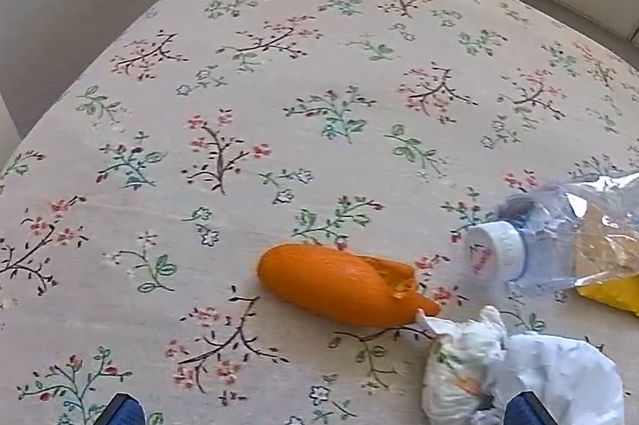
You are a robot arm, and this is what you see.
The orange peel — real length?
About 0.089 m.
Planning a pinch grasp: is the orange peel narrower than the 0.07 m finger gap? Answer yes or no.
yes
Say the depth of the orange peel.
I'd say 0.215 m.
